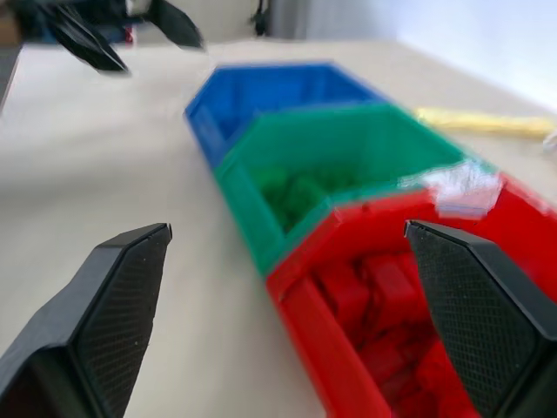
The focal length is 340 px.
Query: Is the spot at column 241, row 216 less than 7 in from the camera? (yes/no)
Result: No.
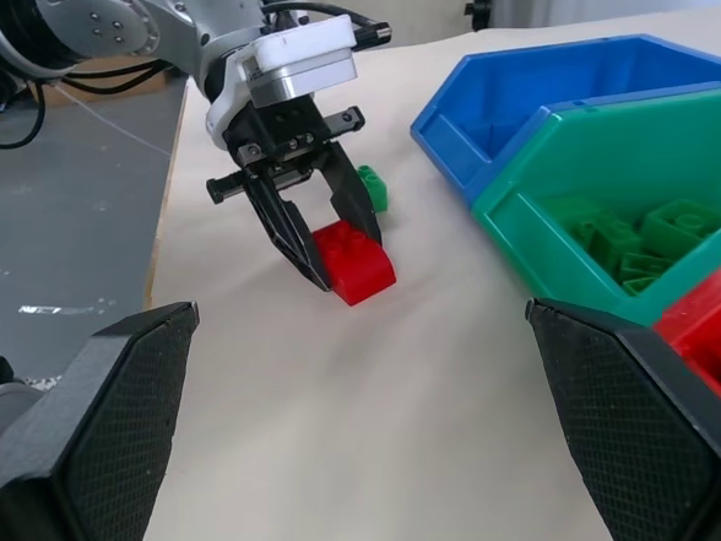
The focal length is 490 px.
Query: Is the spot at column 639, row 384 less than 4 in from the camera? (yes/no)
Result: Yes.
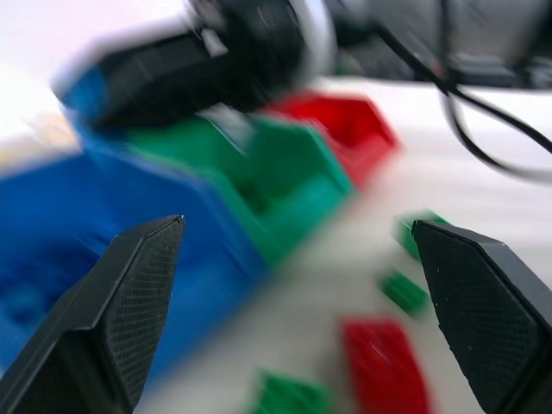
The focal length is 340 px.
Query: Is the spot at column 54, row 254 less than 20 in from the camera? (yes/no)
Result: Yes.
